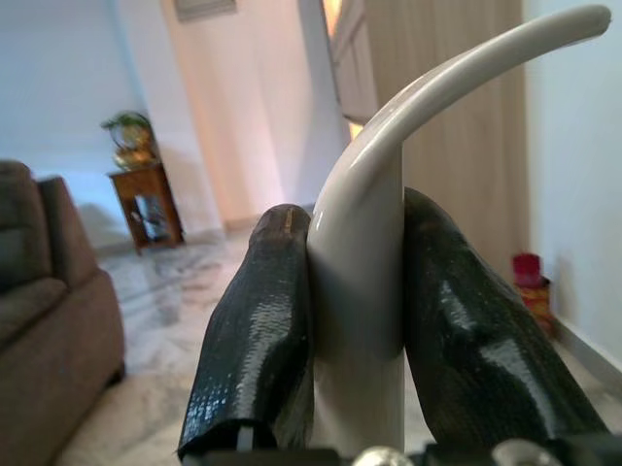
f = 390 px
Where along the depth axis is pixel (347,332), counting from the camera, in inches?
About 3.0 in.

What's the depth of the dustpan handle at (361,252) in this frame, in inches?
Maybe 2.8 in.

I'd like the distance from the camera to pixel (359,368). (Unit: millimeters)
I'd say 80 mm.

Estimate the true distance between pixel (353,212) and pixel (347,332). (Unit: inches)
0.9 in or so.

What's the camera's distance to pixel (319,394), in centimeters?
It's roughly 8.2 cm from the lens.

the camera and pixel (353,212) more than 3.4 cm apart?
Yes.

